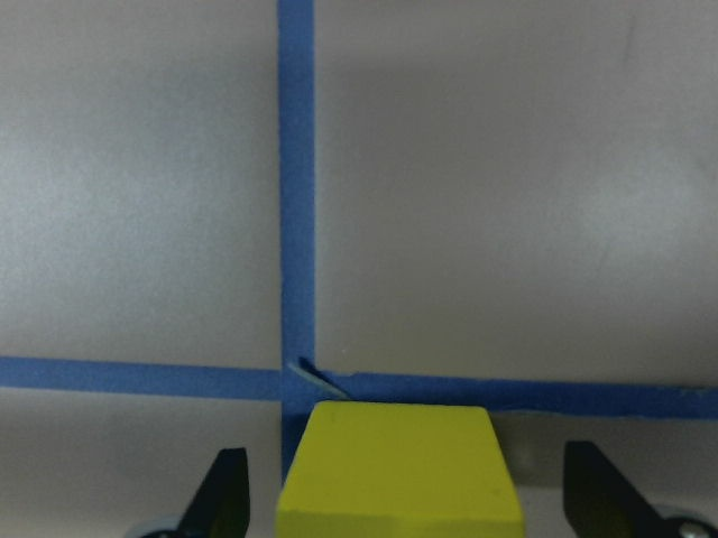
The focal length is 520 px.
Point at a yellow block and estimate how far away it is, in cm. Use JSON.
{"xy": [401, 469], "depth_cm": 13.0}
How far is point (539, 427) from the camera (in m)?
0.16
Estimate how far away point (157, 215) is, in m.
0.16
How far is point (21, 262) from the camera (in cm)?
16.4
